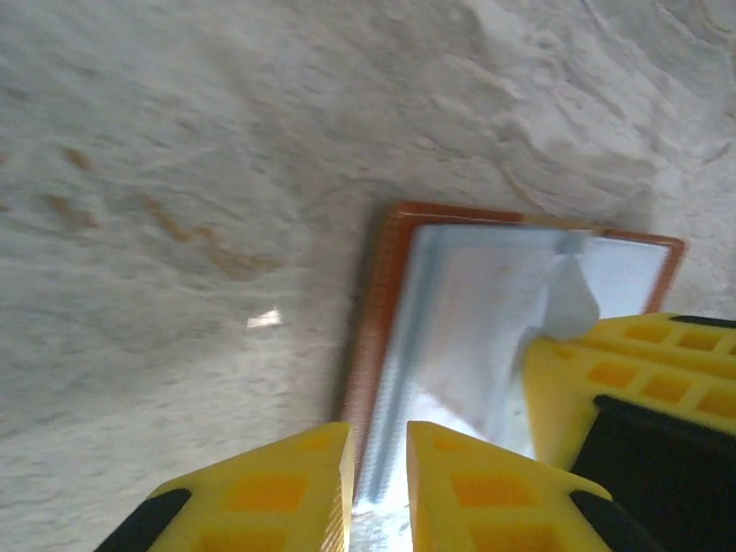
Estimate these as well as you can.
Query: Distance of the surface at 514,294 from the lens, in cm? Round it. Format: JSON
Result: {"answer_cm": 15}
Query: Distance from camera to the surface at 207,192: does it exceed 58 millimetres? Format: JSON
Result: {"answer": true}
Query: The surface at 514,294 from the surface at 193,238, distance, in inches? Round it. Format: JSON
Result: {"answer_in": 4}
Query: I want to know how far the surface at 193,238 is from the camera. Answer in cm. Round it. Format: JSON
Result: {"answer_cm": 9}
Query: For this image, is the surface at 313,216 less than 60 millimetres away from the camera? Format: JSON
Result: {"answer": false}
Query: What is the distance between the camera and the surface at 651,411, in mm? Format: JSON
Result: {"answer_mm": 92}
